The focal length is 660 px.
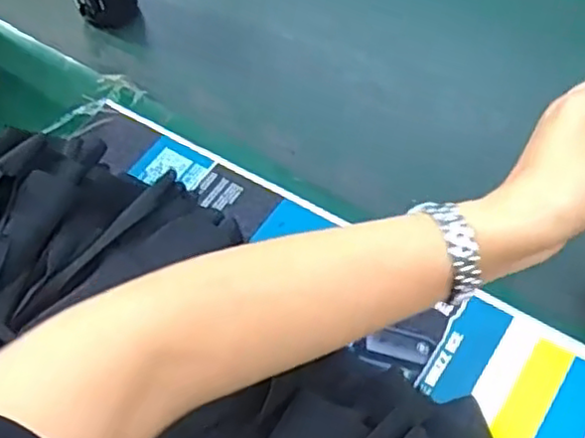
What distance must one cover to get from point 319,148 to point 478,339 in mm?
218

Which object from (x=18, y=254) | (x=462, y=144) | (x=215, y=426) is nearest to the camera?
(x=215, y=426)

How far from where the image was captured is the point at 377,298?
1.139 feet

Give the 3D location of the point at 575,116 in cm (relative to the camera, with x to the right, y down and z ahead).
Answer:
(15.5, -5.5, 36.8)

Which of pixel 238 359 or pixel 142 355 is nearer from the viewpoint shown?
pixel 142 355

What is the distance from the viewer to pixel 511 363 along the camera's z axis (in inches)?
18.10

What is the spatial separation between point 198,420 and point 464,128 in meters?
0.361

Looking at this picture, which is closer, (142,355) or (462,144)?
(142,355)

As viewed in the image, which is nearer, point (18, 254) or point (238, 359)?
point (238, 359)

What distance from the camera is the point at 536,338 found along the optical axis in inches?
18.34

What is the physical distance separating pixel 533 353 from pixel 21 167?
375 mm

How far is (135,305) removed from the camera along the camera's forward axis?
12.32 inches

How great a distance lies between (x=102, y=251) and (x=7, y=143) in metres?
0.100

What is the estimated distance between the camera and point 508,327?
473mm

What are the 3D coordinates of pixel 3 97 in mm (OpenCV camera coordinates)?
(-278, -114, 640)

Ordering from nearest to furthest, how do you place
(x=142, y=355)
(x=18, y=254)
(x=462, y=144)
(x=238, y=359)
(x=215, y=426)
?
(x=142, y=355) → (x=238, y=359) → (x=215, y=426) → (x=18, y=254) → (x=462, y=144)

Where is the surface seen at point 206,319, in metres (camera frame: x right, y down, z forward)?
(-0.041, 0.048, 0.307)

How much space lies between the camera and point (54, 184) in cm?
44.2

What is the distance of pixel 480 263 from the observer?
34.8 centimetres

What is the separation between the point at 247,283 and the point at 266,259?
0.015 m

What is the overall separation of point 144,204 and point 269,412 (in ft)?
0.559

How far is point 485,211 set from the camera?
13.73 inches

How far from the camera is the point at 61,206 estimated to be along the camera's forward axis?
1.440 feet
